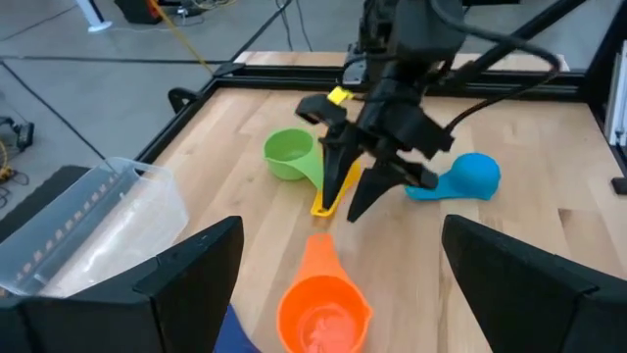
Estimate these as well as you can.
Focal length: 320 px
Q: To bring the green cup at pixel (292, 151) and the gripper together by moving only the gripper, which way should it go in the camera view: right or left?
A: Left
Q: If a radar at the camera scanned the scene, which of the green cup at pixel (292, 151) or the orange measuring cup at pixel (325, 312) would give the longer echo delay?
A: The green cup
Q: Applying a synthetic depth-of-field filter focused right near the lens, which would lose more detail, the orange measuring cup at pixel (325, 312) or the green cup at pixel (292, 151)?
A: The green cup
